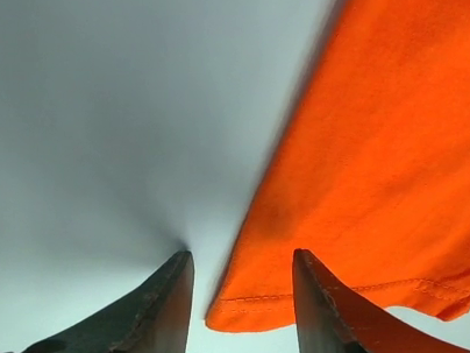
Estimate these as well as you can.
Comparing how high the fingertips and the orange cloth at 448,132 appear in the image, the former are lower.
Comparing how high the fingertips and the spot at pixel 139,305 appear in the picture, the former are higher.
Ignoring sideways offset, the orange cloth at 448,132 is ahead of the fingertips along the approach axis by 3.2 centimetres.
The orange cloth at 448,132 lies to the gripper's right.
